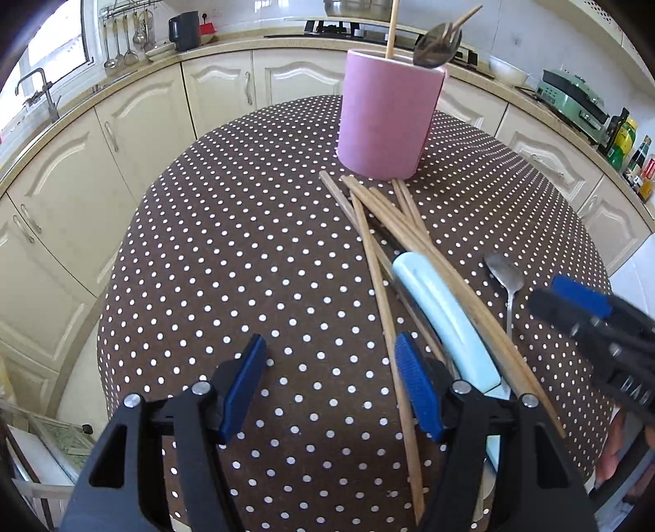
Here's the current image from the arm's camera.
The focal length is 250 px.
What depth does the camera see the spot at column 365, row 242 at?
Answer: Close to 6.8 inches.
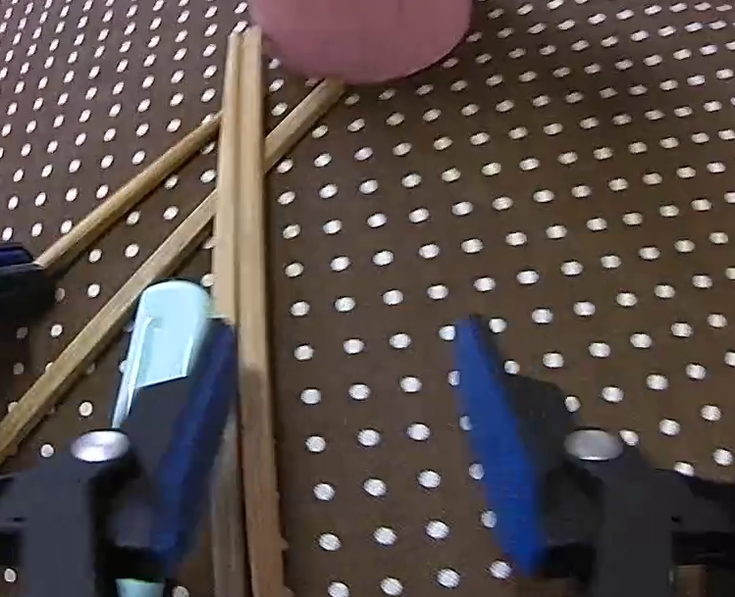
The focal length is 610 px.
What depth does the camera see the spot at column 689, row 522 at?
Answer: Close to 2.9 inches.
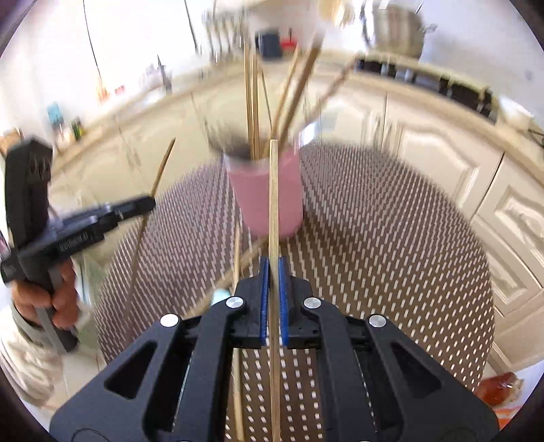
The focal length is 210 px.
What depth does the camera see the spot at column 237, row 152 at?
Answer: Close to 8.2 inches.
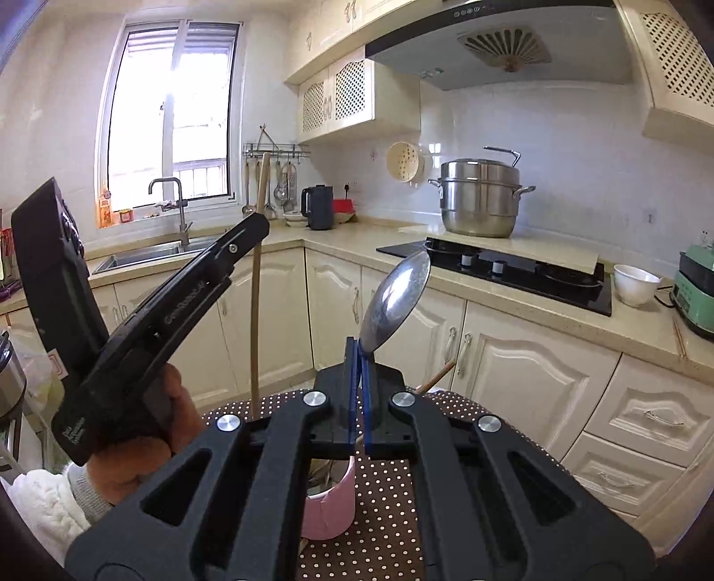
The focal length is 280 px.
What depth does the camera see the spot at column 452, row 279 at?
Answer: Close to 26.2 inches.
